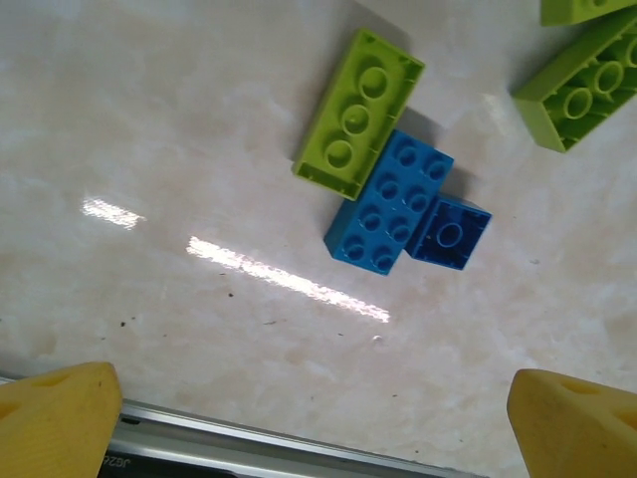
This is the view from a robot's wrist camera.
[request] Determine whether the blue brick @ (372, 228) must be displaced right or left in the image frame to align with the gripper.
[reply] Left
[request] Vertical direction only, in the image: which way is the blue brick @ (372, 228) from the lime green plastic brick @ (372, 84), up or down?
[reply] Down
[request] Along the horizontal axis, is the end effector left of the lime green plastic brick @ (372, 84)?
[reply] Yes
